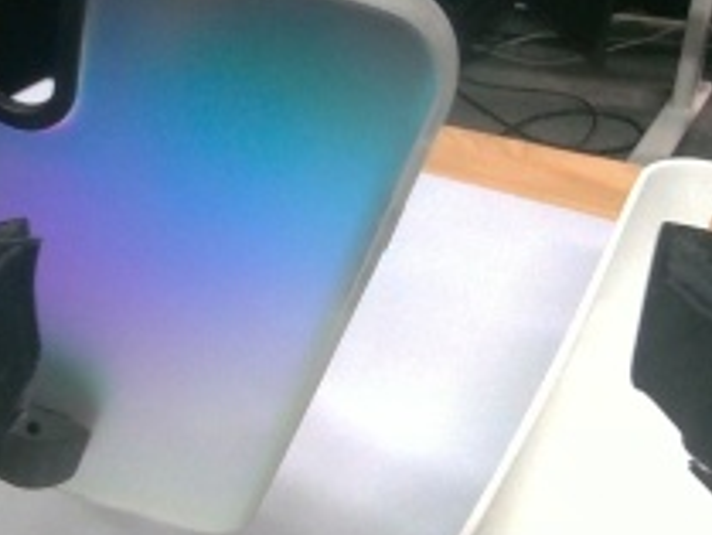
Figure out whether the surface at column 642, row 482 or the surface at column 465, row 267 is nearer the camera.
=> surface at column 642, row 482
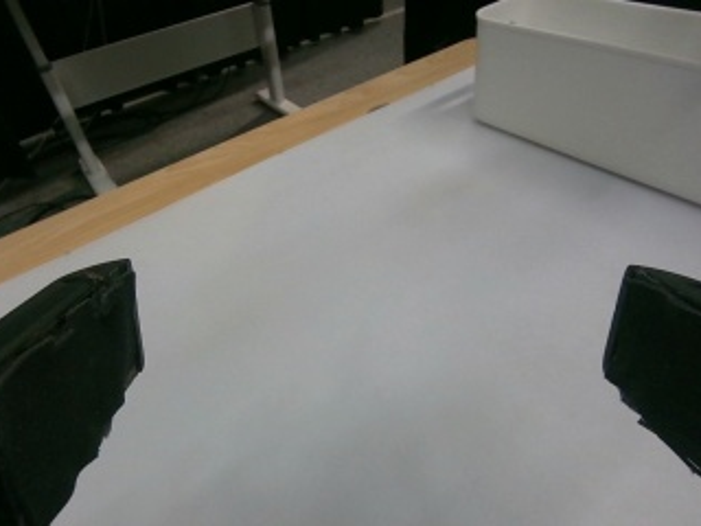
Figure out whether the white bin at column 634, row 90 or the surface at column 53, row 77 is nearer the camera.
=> white bin at column 634, row 90
